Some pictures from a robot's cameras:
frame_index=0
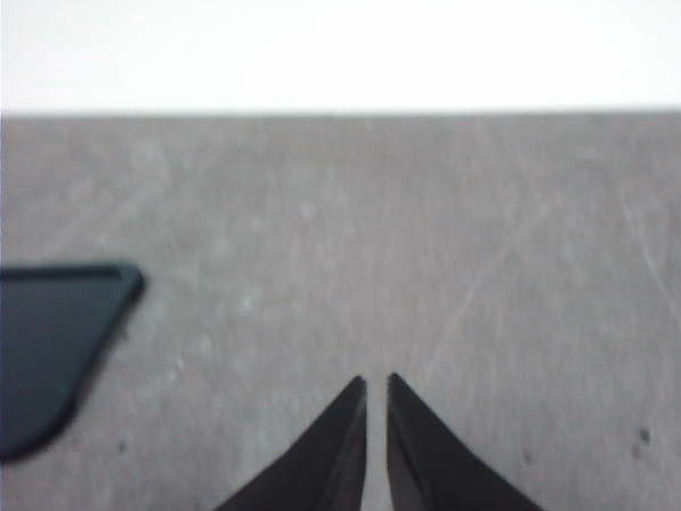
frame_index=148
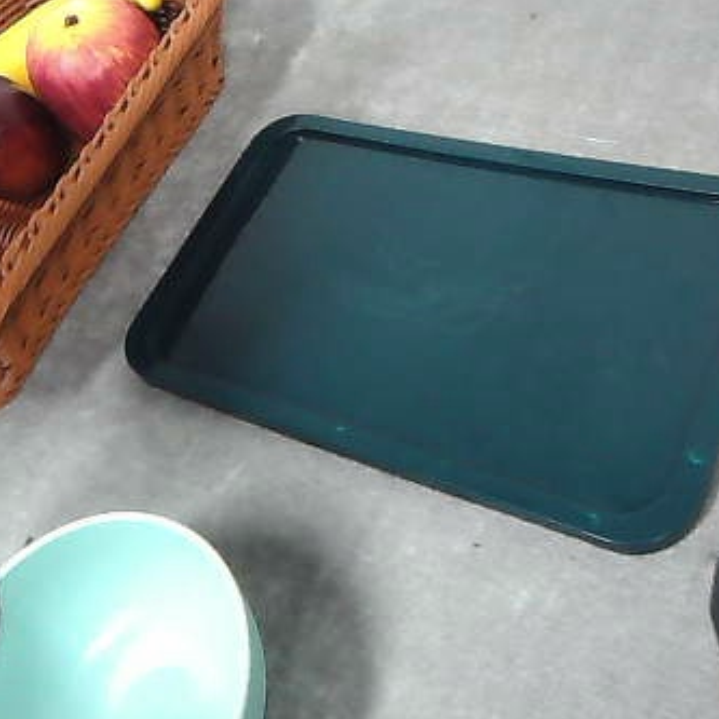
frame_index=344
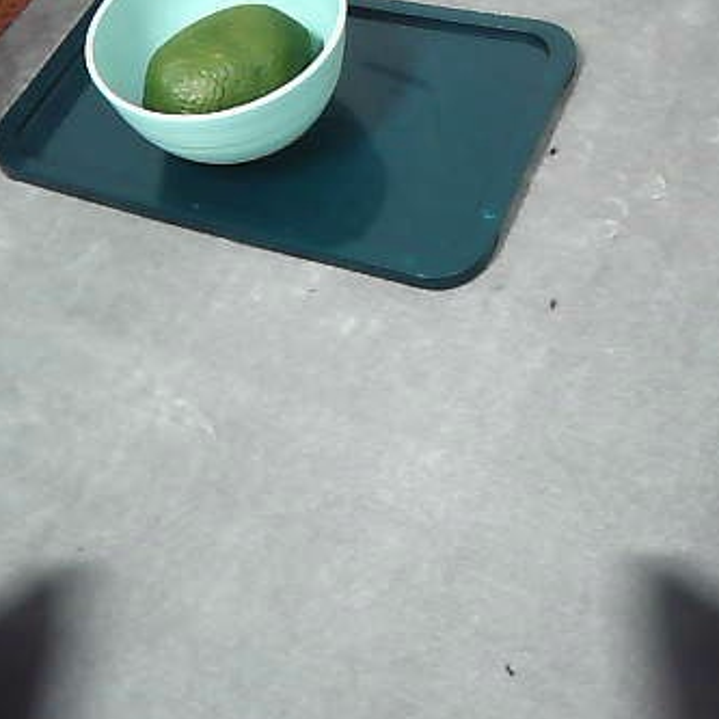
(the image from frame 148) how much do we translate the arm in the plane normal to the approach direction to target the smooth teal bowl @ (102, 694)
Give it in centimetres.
9.5 centimetres left and 18.1 centimetres down
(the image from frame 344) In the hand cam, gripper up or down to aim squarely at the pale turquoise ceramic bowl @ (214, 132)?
up
